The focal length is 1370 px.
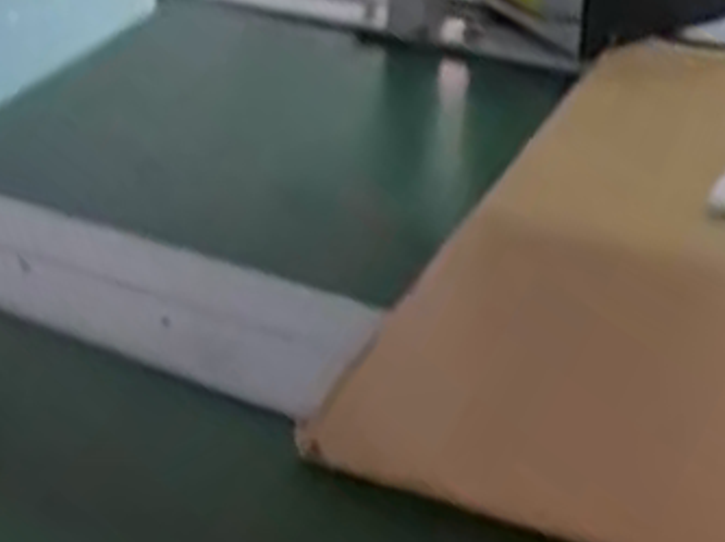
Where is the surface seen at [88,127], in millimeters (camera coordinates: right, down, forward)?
(-184, -96, 904)

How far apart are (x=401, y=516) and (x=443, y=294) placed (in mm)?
121

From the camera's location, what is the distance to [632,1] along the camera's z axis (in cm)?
90.0

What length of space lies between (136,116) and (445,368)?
0.397m

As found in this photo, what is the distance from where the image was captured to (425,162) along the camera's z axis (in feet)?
3.319

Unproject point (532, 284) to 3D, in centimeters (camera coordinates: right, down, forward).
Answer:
(8.0, 0.6, 65.4)

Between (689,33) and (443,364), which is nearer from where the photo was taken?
(443,364)

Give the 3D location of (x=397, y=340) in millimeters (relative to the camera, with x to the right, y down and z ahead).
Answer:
(16, 32, 625)

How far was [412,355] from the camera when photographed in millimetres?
615

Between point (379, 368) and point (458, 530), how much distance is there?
0.077 m

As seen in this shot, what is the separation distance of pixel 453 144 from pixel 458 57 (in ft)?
0.208

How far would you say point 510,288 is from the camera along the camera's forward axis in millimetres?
654

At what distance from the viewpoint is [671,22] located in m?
0.927

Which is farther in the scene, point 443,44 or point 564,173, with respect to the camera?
point 443,44

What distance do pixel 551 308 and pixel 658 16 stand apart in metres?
0.351

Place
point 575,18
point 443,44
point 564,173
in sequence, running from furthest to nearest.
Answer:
point 443,44 → point 575,18 → point 564,173

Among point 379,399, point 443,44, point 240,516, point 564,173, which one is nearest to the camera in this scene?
point 240,516

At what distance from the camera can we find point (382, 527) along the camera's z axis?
1.875 feet

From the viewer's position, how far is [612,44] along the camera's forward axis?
2.980 feet

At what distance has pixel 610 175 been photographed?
811mm

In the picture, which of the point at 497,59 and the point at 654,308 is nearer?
the point at 654,308

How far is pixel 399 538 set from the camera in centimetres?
57.7

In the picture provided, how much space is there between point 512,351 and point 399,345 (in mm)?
50
